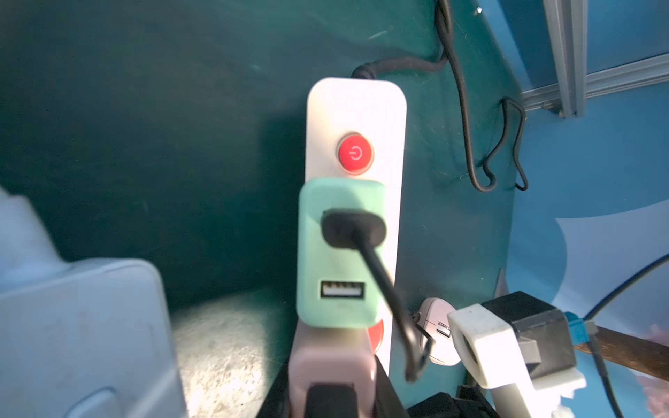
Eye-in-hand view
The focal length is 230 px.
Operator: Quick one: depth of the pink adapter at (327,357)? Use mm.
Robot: 70 millimeters
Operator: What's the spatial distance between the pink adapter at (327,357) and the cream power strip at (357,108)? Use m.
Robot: 0.09 meters
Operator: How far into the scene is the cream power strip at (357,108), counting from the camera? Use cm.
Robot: 9 centimeters
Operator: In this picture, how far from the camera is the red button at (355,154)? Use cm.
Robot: 9 centimeters
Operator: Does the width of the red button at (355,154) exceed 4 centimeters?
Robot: no
